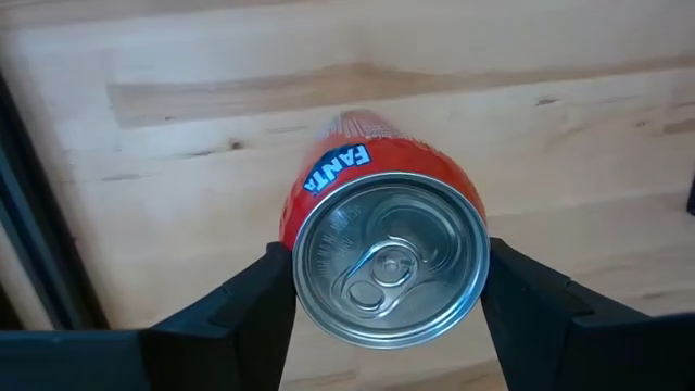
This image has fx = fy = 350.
the red cola can width: 2.4 in
